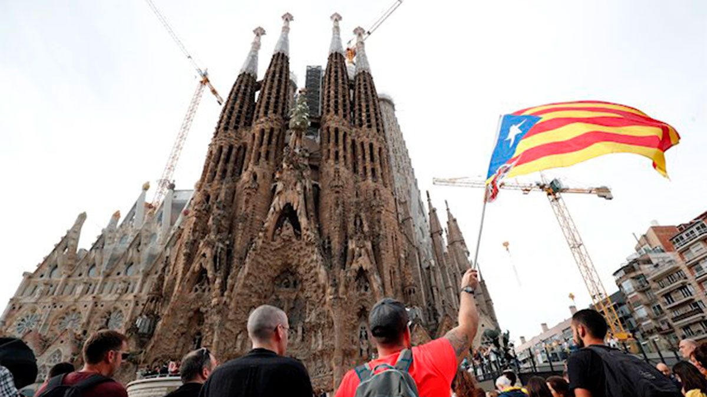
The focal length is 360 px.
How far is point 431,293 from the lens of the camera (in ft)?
87.7

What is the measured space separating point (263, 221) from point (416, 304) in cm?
1109

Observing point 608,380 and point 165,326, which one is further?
point 165,326

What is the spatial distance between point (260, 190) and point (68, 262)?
1921 cm

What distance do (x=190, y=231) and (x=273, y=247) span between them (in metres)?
5.63

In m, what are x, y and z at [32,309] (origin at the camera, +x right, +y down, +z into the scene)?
(-24.12, 8.33, 26.89)

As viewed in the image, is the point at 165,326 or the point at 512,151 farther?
the point at 165,326

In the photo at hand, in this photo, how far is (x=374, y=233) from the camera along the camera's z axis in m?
23.3

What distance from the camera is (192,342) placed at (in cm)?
1919

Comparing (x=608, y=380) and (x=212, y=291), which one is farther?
(x=212, y=291)

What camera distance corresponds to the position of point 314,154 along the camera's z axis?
30.6 m

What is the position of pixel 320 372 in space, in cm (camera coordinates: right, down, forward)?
(-169, 886, 1823)

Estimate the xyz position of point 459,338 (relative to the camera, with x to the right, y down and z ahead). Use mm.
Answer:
(666, 885, 2258)

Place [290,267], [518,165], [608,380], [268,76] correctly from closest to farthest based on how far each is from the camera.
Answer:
[608,380], [518,165], [290,267], [268,76]

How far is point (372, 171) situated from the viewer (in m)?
27.6

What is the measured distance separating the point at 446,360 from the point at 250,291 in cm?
1940

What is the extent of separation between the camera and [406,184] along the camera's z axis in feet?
145

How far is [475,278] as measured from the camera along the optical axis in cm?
260

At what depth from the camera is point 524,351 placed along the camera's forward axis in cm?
4116

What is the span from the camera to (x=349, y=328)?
61.5 ft

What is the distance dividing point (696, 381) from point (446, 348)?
3044 millimetres

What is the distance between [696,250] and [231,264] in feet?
145

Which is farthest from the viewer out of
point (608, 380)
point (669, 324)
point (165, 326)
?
point (669, 324)
